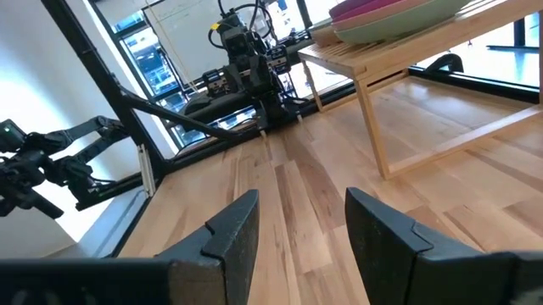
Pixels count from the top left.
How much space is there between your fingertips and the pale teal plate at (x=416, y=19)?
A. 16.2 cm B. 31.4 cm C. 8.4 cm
B
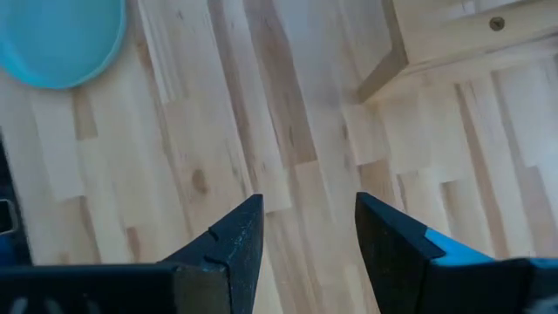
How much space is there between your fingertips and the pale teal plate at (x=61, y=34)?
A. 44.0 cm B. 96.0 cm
A
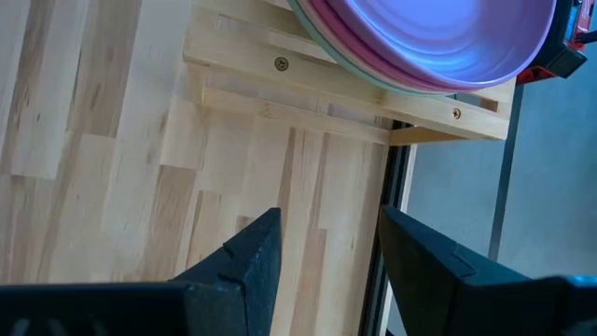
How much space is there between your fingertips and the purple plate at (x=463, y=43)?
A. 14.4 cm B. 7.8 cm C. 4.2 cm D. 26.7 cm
A
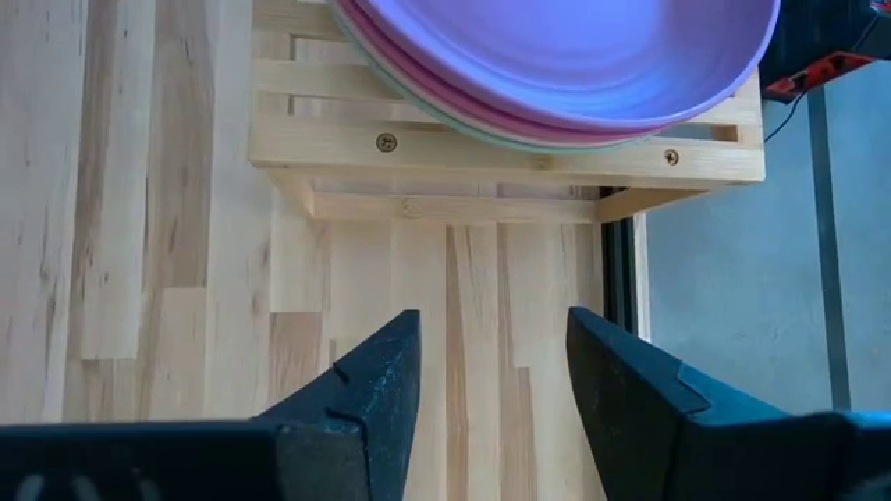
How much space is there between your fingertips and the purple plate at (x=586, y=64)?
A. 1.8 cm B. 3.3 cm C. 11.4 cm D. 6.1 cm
C
